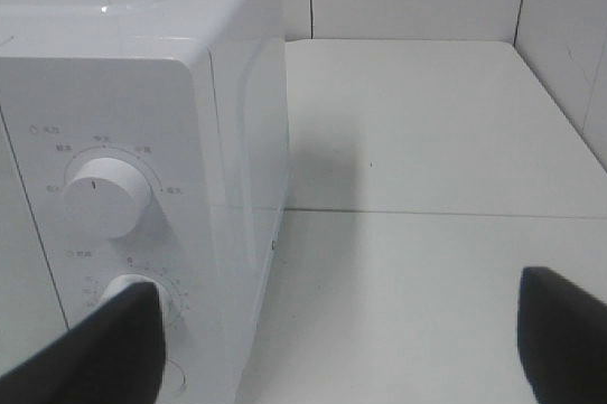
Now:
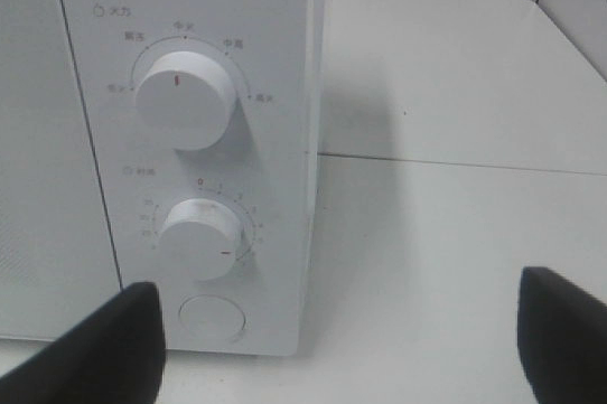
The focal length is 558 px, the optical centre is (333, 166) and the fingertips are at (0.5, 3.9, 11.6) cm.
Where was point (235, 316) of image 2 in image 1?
[176, 373]
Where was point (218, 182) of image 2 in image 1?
[145, 260]
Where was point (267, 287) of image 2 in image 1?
[199, 347]
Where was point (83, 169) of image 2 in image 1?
[33, 253]
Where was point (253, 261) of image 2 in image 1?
[184, 325]
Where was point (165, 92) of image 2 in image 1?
[85, 194]
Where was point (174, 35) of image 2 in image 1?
[95, 145]
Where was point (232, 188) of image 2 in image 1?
[157, 264]
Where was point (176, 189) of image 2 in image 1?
[110, 267]
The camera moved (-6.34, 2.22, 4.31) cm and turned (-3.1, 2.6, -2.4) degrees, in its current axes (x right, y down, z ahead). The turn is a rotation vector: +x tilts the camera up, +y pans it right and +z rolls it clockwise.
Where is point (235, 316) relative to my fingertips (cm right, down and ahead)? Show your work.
In image 1: (176, 373)
Lens distortion: small
With the camera's turn undone = (176, 373) rotated by (3.1, -2.6, 2.4) degrees = (144, 335)
Parallax in x = 144 − 235 = -91 px
Pixels from centre = 144 − 333 = -189 px
Depth = (focal length × move right − pixels from centre × move ahead) / parallax = (558 × (-6.34) − (-189) × 4.31) / (-91) = (-3537.72 − (-814.59)) / (-91) = -2723.13 / (-91) = 29.9 cm
Right of the camera = (x − centre x) × depth / focal length = (235 − 333) × 29.9 / 558 = -5.3 cm
Down from the camera = (y − centre y) × depth / focal length = (316 − 166) × 29.9 / 558 = 8.0 cm
Offset = (right, down, depth) − fingertips = (-5.3, 8.0, 29.9) − (0.5, 3.9, 11.6) = (-5.8, 4.1, 18.3) cm
Is that point where the fingertips would close? no
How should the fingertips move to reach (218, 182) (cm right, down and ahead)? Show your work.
In image 1: (145, 260)
Lens distortion: small
With the camera's turn undone = (145, 260) rotated by (3.1, -2.6, 2.4) degrees = (115, 222)
Parallax in x = 115 − 218 = -103 px
Pixels from centre = 115 − 333 = -218 px
Depth = (focal length × move right − pixels from centre × move ahead) / parallax = (558 × (-6.34) − (-218) × 4.31) / (-103) = (-3537.72 − (-939.58)) / (-103) = -2598.14 / (-103) = 25.2 cm
Right of the camera = (x − centre x) × depth / focal length = (218 − 333) × 25.2 / 558 = -5.2 cm
Down from the camera = (y − centre y) × depth / focal length = (182 − 166) × 25.2 / 558 = 0.7 cm
Offset = (right, down, depth) − fingertips = (-5.2, 0.7, 25.2) − (0.5, 3.9, 11.6) = (-5.7, -3.2, 13.6) cm
Is that point where the fingertips would close? no
